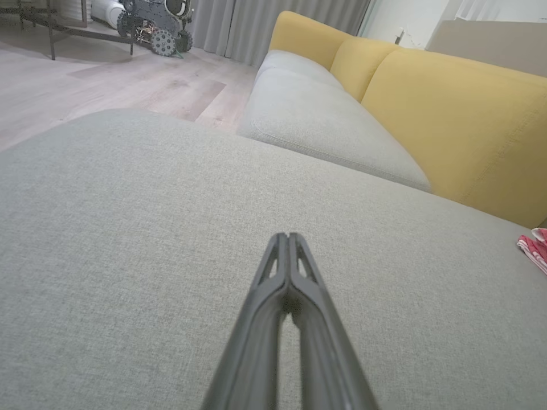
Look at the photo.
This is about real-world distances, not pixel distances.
How far is point (107, 68) away from point (399, 53)?
=> approx. 1.72 m
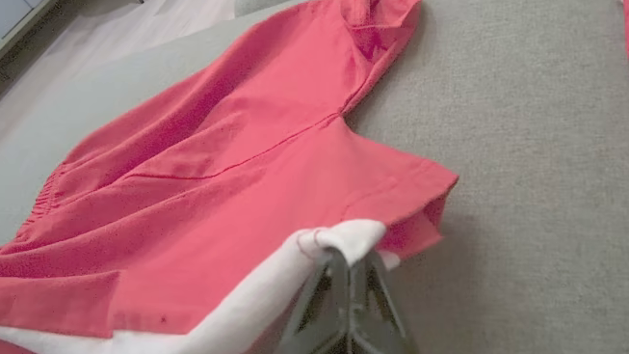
How far is point (397, 15) away from point (72, 66)?
=> approx. 2.07 m
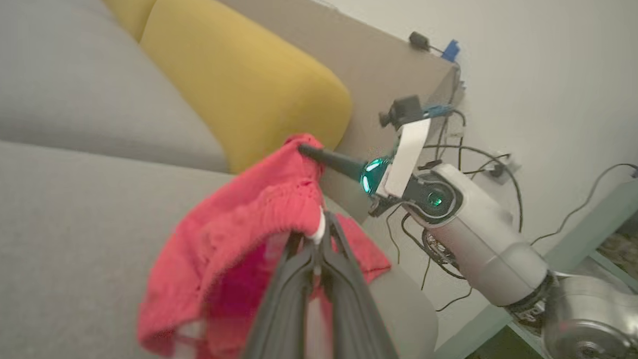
How far is point (390, 297) away from the mustard-yellow back cushion at pixel (249, 82)?
=> approx. 0.69 m
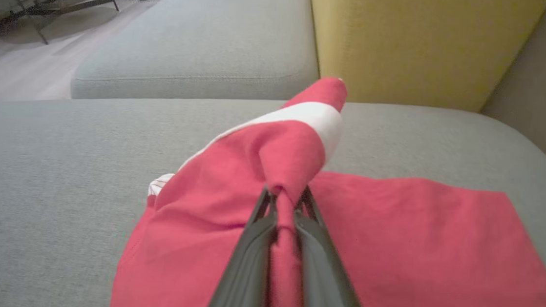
How far is point (370, 234) away from the red garment at pixel (409, 245)?
=> approx. 0.03 m
